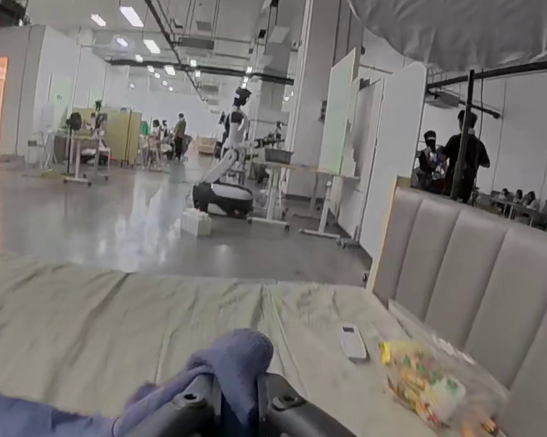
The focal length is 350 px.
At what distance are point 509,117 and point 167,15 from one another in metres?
8.378

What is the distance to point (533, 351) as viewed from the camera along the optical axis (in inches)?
18.33

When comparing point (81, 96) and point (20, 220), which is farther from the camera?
point (81, 96)

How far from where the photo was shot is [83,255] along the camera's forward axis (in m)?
2.334

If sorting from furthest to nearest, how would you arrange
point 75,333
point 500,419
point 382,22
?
point 382,22, point 75,333, point 500,419

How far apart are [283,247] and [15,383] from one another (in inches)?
116.20

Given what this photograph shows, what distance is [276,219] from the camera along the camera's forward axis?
14.038 ft

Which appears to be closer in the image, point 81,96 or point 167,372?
point 167,372

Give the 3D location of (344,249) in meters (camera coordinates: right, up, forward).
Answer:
(0.735, -0.319, 3.581)

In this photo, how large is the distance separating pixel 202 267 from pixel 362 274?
1327 millimetres

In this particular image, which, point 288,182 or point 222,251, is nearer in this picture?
point 222,251

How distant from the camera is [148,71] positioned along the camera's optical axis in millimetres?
6699

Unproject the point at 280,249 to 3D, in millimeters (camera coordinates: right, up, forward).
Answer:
(62, -281, 3221)

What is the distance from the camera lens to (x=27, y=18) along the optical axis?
5.360 metres

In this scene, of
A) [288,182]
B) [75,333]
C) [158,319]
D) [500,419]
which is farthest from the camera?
[288,182]

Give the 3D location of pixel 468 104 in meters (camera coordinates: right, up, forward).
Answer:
(0.785, 0.452, 1.239)

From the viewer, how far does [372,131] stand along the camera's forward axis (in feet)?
11.555

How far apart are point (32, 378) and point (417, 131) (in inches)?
104.24

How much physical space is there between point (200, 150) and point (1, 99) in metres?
4.321

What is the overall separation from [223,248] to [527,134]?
7667 mm

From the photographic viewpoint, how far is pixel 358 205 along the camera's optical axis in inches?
147.35

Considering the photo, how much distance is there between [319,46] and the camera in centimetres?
560.3

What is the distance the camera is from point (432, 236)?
82.2 centimetres
